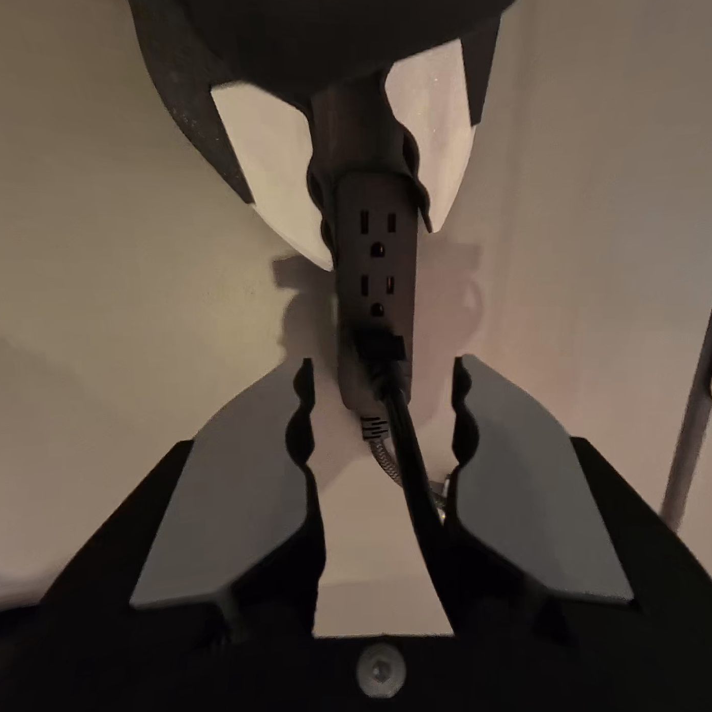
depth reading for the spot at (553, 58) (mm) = 204
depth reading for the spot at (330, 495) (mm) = 266
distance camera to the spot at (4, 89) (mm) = 188
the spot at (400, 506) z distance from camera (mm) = 274
